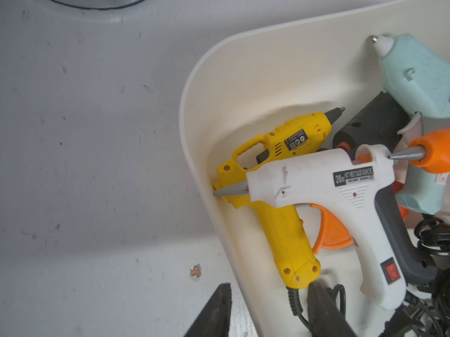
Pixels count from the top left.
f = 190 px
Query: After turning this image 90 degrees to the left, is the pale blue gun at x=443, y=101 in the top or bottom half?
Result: top
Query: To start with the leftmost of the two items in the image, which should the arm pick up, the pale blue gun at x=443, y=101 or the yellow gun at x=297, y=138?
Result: the yellow gun
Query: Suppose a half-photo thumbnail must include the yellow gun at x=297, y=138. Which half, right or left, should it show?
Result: right
